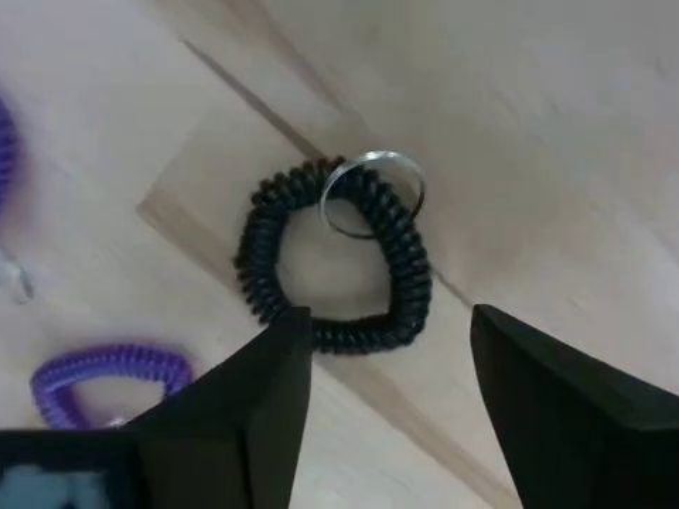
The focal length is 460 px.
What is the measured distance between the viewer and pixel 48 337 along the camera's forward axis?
0.149 m

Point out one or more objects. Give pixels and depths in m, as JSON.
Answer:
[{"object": "black spring keychain", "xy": [335, 273], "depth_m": 0.122}]

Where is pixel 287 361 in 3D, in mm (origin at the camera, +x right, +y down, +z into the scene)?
(-9, 18, 79)

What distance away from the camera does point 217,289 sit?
0.429ft

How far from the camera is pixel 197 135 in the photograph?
11.4cm

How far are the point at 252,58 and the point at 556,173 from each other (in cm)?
7.4

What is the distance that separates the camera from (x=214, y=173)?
11.7 centimetres

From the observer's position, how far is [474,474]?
143 millimetres

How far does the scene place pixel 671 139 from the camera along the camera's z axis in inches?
3.77

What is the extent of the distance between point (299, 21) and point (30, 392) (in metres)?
0.151

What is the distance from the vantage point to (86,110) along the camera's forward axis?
0.116 meters

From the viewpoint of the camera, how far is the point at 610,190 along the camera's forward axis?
0.102 metres

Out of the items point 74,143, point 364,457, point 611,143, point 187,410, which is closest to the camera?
point 187,410

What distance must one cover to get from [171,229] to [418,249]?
0.066 metres

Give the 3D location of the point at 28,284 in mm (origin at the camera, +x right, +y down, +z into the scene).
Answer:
(-93, 9, 141)

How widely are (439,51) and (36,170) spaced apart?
10.8 centimetres

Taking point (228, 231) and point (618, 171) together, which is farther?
point (228, 231)

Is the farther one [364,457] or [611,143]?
[364,457]
